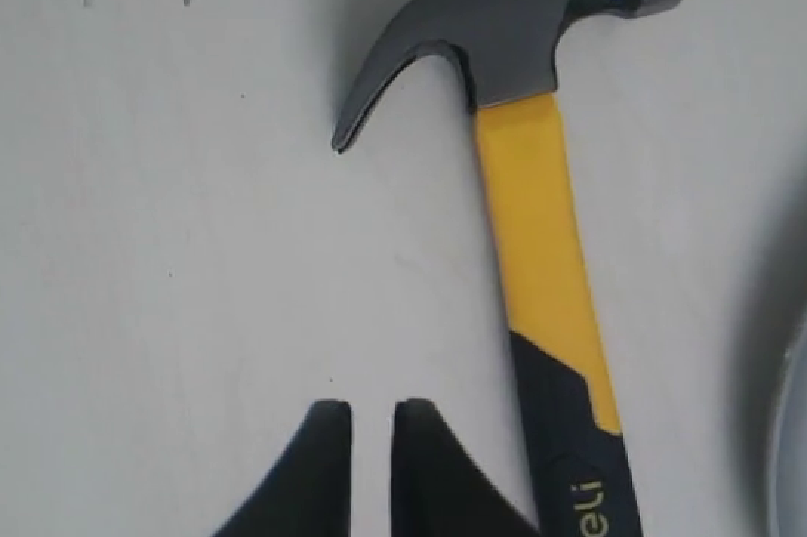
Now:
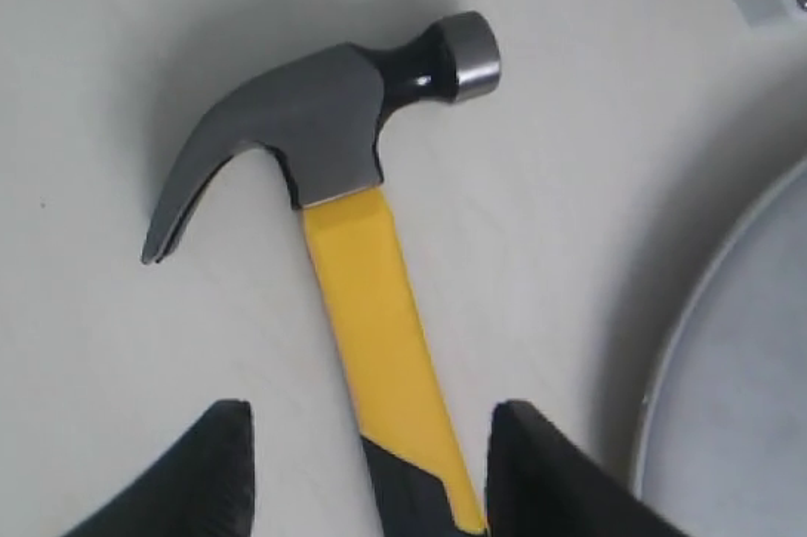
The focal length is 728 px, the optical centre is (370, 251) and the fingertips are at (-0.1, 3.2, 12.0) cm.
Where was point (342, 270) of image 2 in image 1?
[508, 170]
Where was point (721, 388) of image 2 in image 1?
out of view
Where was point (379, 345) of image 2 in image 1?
[536, 242]
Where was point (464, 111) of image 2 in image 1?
[640, 30]
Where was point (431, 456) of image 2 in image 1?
[576, 355]
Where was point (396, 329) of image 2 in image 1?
[553, 229]
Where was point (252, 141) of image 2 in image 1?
[438, 40]
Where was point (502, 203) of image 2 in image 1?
[670, 122]
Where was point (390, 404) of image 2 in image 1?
[540, 302]
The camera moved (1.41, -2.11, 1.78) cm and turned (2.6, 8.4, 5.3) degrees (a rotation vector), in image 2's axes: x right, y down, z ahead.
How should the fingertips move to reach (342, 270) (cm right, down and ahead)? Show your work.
In image 1: (508, 170)
Lens distortion: small
Corrected for the turn = (508, 170) rotated by (-2.6, -8.4, -5.3) degrees = (393, 197)
Shift in y = 197 - 270 = -73 px
Pixels from centre = 197 - 251 = -54 px
Depth = (focal length × move down - pixels from centre × move ahead) / shift = (728 × (-2.11) - (-54) × 1.78) / (-73) = (-1536.08 - (-96.12)) / (-73) = -1439.96 / (-73) = 19.7 cm
Right of the camera = (x - centre x) × depth / focal length = (342 - 370) × 19.7 / 728 = -0.8 cm
Down from the camera = (y - centre y) × depth / focal length = (270 - 251) × 19.7 / 728 = 0.5 cm
From the fingertips = (right, down, depth) - fingertips = (-0.8, 0.5, 19.7) - (-0.1, 3.2, 12.0) = (-0.7, -2.7, 7.7) cm
Between the fingers? no
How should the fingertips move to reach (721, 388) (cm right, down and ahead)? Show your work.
In image 1: out of view, so can't triangulate
Depth ≈ 23.1 cm
Right of the camera = (x - centre x) × depth / focal length = (721 - 370) × 23.1 / 728 = 11.1 cm
Down from the camera = (y - centre y) × depth / focal length = (388 - 251) × 23.1 / 728 = 4.3 cm
From the fingertips = (right, down, depth) - fingertips = (11.1, 4.3, 23.1) - (-0.1, 3.2, 12.0) = (11.2, 1.1, 11.1) cm
Between the fingers? no
